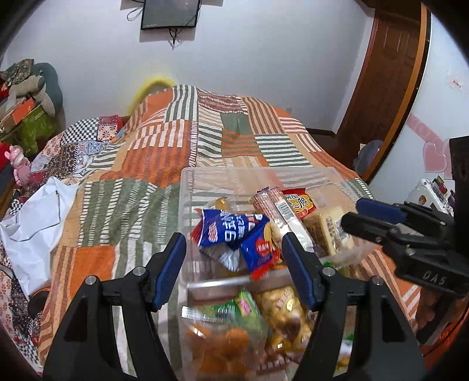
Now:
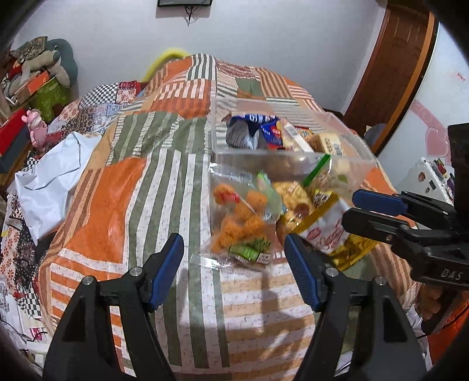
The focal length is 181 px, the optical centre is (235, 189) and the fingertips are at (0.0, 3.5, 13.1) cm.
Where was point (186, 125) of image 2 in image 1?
[158, 200]
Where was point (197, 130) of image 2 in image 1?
[171, 205]
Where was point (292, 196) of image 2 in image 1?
[282, 311]
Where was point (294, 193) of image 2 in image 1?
[284, 307]
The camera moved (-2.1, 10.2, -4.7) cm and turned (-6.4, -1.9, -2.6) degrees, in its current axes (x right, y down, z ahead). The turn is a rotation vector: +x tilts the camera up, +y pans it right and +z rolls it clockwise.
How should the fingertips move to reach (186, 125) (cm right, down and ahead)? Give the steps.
In image 1: (158, 200)
Lens distortion: too large to triangulate
Estimated depth ≈ 30.8 cm
Right of the camera ≈ -8.9 cm
Down from the camera ≈ -11.6 cm
Offset = (right, down, depth) − fingertips = (-8.9, -11.6, 30.8) − (0.0, 3.5, 13.1) = (-8.9, -15.1, 17.7) cm
Between the fingers? no
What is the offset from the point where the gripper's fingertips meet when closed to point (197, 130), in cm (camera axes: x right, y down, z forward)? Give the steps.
In image 1: (171, 205)
Lens distortion: too large to triangulate
Estimated depth ≈ 31.5 cm
Right of the camera ≈ -6.9 cm
Down from the camera ≈ -10.9 cm
Offset = (right, down, depth) − fingertips = (-6.9, -10.9, 31.5) − (0.0, 3.5, 13.1) = (-6.9, -14.4, 18.4) cm
Between the fingers? no
